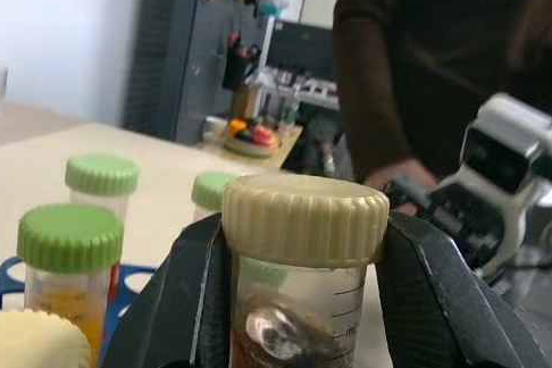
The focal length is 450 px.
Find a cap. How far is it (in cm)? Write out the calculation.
Pixel: (294, 219)
Edges: (223, 209), (384, 232)
Size in the image = √((384 − 223)² + (232 − 209)²) = 163 px
Actual size ≈ 3.0 cm
Depth = focal length × actual size / size in the image = 450 × 3.0 / 163 = 8.3 cm
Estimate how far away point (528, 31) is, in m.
0.687
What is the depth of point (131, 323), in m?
0.064
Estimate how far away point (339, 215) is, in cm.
7.7
